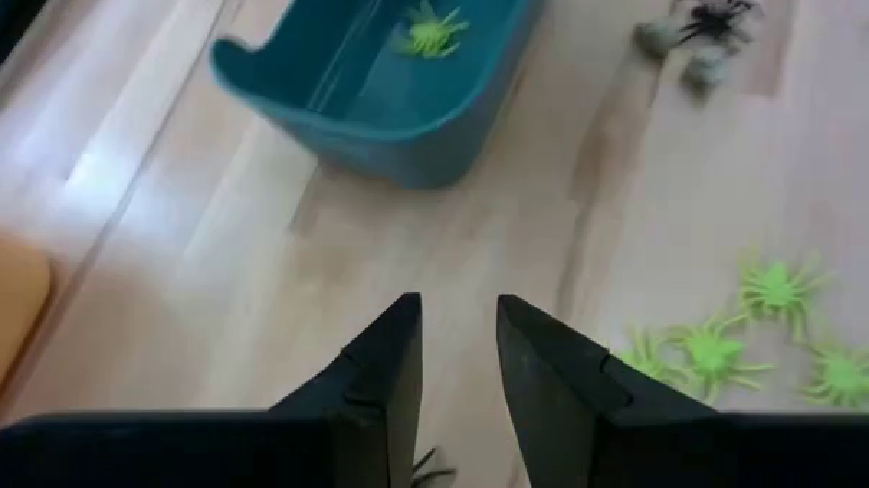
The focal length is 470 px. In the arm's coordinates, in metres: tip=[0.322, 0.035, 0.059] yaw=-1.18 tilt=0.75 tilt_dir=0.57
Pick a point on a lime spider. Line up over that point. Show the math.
Lime spider: pixel (777, 288)
Spot straight below the gripper: (478, 353)
Gap right in the image ≈ 0.104 m
Gap up in the image ≈ 0.018 m
Image right, in the arm's axes = (cos(yaw), sin(yaw)) = (cos(-1.18), sin(-1.18)) = (0.381, -0.925)
Image up, in the arm's axes = (-sin(yaw), cos(yaw)) = (0.925, 0.381)
Move = gap right · image right + gap up · image up = 0.104 · (0.381, -0.925) + 0.018 · (0.925, 0.381) = (0.056, -0.089) m
Target = tip + move = (0.322, 0.035) + (0.056, -0.089) = (0.378, -0.054) m
Length of the move = √(0.056² + (-0.089)²) = 0.105 m
Already lined up (within 0.02 m)? 0.105 ≥ 0.02, so no
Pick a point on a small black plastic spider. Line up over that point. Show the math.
Small black plastic spider: pixel (720, 12)
Spot straight below the gripper: (478, 353)
Gap right in the image ≈ 0.110 m
Gap up in the image ≈ 0.136 m
Image right, in the arm's axes = (cos(yaw), sin(yaw)) = (cos(-1.18), sin(-1.18)) = (0.381, -0.925)
Image up, in the arm's axes = (-sin(yaw), cos(yaw)) = (0.925, 0.381)
Move = gap right · image right + gap up · image up = 0.110 · (0.381, -0.925) + 0.136 · (0.925, 0.381) = (0.168, -0.050) m
Target = tip + move = (0.322, 0.035) + (0.168, -0.050) = (0.490, -0.015) m
Length of the move = √(0.168² + (-0.050)²) = 0.175 m
Already lined up (within 0.02 m)? 0.175 ≥ 0.02, so no
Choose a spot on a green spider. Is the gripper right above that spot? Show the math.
Green spider: pixel (712, 351)
Spot straight below the gripper: (478, 353)
Gap right in the image ≈ 0.078 m
Gap up in the image ≈ -0.002 m
Image right, in the arm's axes = (cos(yaw), sin(yaw)) = (cos(-1.18), sin(-1.18)) = (0.381, -0.925)
Image up, in the arm's axes = (-sin(yaw), cos(yaw)) = (0.925, 0.381)
Move = gap right · image right + gap up · image up = 0.078 · (0.381, -0.925) + (-0.002) · (0.925, 0.381) = (0.028, -0.073) m
Target = tip + move = (0.322, 0.035) + (0.028, -0.073) = (0.350, -0.038) m
Length of the move = √(0.028² + (-0.073)²) = 0.078 m
Lined up (within 0.02 m)? 0.078 ≥ 0.02, so no
